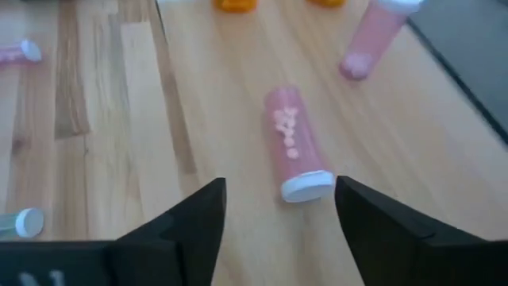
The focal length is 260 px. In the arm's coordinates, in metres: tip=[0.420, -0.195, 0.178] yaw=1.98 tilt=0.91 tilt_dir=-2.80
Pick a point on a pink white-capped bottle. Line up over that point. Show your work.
Pink white-capped bottle: pixel (21, 52)
Spot straight below the gripper: (271, 211)
Gap right in the picture ≈ -0.305 m
Gap up in the picture ≈ 0.232 m
Picture right, in the arm's axes = (cos(yaw), sin(yaw)) = (cos(1.98), sin(1.98)) = (-0.398, 0.917)
Picture up, in the arm's axes = (-sin(yaw), cos(yaw)) = (-0.917, -0.398)
Move = gap right * picture right + gap up * picture up = -0.305 * (-0.398, 0.917) + 0.232 * (-0.917, -0.398) = (-0.091, -0.372) m
Goal = tip + move = (0.420, -0.195) + (-0.091, -0.372) = (0.329, -0.567) m
Length of the move = sqrt((-0.091)^2 + (-0.372)^2) = 0.383 m
Already lined up (within 0.02 m)? 0.383 >= 0.02, so no
